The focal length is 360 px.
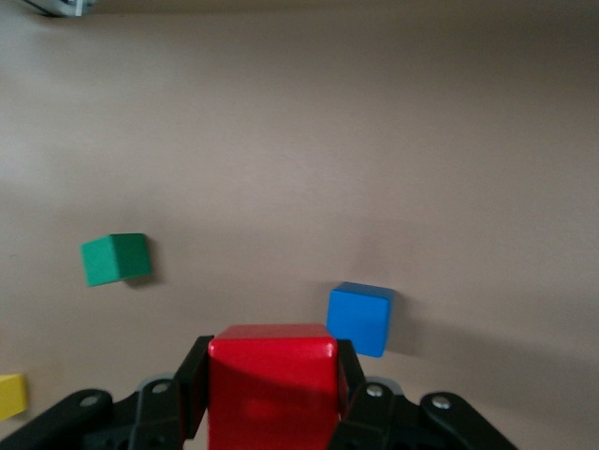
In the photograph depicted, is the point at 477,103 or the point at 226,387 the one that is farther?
the point at 477,103

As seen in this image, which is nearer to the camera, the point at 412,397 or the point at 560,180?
the point at 560,180

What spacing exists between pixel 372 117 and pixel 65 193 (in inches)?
16.25

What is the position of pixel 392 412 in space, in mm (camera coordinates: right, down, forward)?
(27, 56, 108)

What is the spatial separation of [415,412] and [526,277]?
0.797 ft

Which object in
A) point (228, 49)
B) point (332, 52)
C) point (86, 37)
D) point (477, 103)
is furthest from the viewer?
point (86, 37)

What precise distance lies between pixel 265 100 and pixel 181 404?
328mm

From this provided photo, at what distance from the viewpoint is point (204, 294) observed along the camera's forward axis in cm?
40.5

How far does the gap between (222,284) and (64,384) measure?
28.7cm

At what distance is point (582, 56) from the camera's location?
286 millimetres

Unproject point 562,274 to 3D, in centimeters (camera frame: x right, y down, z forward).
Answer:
(21.1, 3.8, 29.0)

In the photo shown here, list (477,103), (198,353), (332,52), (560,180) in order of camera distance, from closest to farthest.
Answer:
(198,353), (560,180), (477,103), (332,52)

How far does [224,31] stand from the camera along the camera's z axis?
40.0 centimetres

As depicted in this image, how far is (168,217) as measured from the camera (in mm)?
423

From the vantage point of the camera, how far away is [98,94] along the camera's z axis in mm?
462

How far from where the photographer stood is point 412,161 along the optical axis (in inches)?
13.01

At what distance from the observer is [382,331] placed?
286 millimetres

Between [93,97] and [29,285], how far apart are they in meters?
0.277

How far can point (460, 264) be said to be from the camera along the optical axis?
31.6 centimetres

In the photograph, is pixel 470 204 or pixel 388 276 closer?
pixel 470 204

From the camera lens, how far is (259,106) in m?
0.383

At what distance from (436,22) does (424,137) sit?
103 millimetres

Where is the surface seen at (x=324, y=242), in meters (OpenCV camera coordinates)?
(0.022, 0.016, 0.358)
